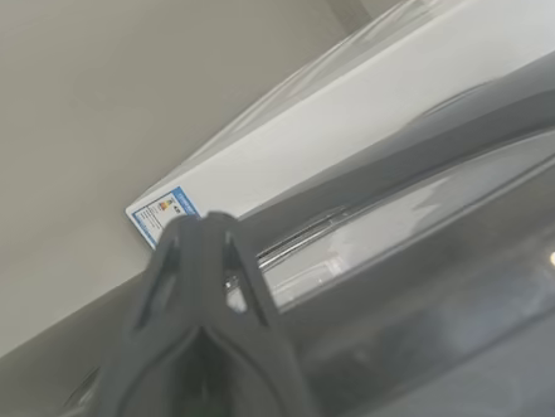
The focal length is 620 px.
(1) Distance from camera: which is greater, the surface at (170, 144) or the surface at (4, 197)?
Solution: The surface at (170, 144)
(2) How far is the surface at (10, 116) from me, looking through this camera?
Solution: 26.6 in
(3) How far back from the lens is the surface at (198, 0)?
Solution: 35.7 in
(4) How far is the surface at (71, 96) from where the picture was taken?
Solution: 29.0 in
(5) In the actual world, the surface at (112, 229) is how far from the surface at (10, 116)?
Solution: 7.0 in
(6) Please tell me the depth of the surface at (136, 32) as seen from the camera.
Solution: 32.1 in
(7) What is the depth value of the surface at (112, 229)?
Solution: 28.5 in
